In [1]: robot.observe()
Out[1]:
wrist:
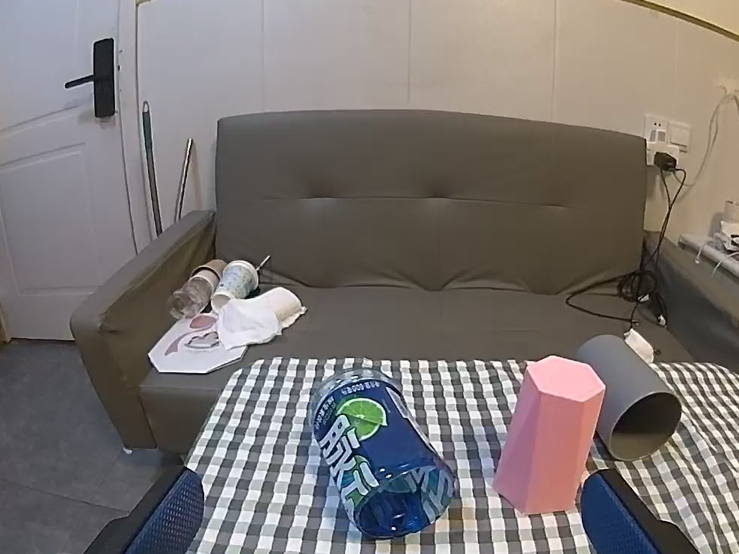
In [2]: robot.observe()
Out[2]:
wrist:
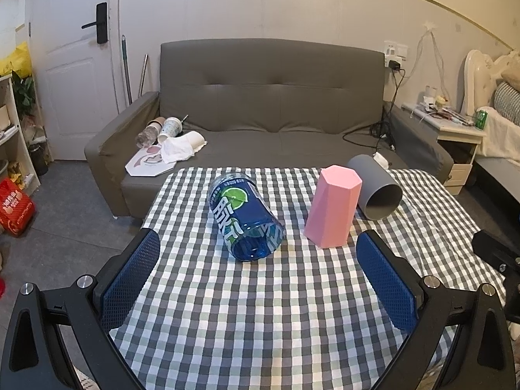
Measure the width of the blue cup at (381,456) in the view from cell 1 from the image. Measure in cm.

6.1

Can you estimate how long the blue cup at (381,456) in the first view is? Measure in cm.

11.7

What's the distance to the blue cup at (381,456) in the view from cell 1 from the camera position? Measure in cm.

25.6

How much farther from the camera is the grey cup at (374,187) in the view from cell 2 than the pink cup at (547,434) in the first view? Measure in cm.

4.6

